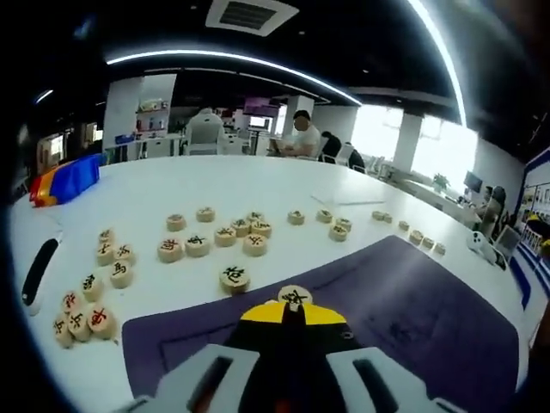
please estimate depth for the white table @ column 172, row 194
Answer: 28.9 cm.
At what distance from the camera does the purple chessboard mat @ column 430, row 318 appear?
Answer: 12.6 cm.
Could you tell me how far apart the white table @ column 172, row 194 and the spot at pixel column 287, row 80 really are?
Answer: 557.6 cm.
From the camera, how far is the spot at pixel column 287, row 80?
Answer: 411.2 cm.
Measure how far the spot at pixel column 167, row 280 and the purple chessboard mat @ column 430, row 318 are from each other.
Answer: 26.2 cm.
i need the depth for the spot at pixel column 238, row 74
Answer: 361.6 cm.
